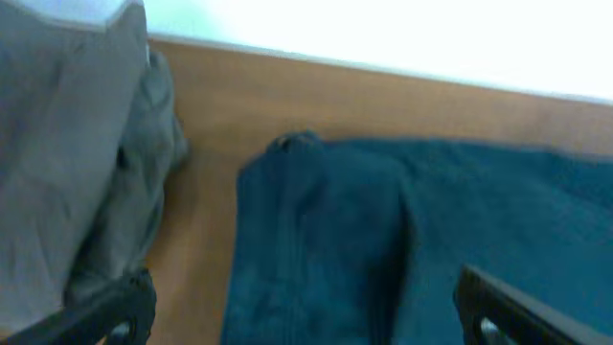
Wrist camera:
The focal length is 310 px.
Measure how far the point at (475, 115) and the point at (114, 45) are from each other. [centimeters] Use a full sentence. A straight line from the point at (475, 115) to the point at (114, 45) would be 36.9 cm long.
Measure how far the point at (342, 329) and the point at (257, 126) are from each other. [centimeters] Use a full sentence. A straight line from the point at (342, 329) to the point at (257, 126) would be 20.0 cm long.
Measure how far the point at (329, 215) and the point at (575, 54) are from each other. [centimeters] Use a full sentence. A straight line from the point at (329, 215) to the point at (575, 54) would be 34.3 cm long.
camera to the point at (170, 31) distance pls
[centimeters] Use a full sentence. The distance between the lens and the point at (170, 31) is 36.3 cm.
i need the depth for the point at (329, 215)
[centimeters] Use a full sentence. Relative to the camera, the point at (329, 215) sits at a depth of 25.7 cm.
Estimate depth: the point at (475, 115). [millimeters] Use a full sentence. The distance between the lens and the point at (475, 115) is 357 mm.
